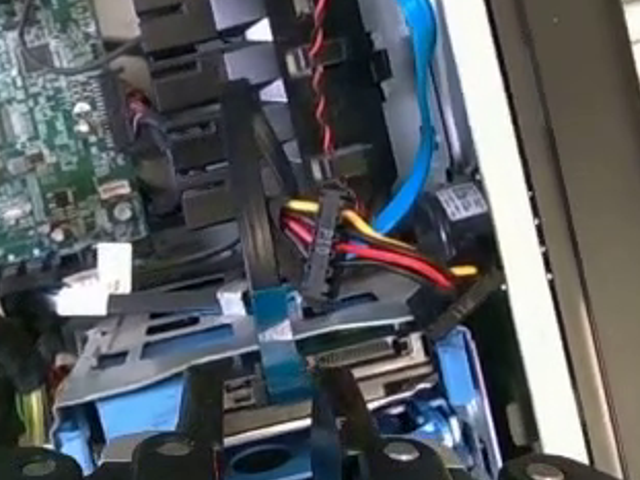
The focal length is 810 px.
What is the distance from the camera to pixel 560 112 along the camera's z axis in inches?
8.23

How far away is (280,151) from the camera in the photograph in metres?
0.22

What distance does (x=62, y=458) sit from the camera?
10.5 cm

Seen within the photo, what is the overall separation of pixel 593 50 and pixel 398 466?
5.43 inches

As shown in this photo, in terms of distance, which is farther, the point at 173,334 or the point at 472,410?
the point at 173,334

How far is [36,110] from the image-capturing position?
336 millimetres

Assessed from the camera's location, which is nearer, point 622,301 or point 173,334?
point 622,301

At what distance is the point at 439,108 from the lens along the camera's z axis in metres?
0.24

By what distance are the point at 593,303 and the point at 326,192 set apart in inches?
3.19

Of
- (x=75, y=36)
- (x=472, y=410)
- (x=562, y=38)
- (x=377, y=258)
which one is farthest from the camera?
(x=75, y=36)

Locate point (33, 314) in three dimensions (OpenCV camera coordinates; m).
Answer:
(-0.109, 0.029, 0.302)

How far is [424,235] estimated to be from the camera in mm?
255

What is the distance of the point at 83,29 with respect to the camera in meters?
0.33

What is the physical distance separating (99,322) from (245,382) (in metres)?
0.10

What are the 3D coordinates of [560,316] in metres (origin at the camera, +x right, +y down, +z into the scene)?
(0.060, 0.019, 0.218)

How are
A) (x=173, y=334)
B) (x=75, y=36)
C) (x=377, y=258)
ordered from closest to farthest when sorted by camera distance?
(x=377, y=258) < (x=173, y=334) < (x=75, y=36)

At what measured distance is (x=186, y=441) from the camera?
0.375ft

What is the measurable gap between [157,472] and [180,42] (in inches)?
7.58

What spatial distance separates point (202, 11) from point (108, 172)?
0.10m

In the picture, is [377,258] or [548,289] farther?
[548,289]

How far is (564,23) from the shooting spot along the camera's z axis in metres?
0.21

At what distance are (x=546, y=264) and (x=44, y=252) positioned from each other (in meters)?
0.22

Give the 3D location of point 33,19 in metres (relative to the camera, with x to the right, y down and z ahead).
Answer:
(-0.123, -0.095, 0.330)
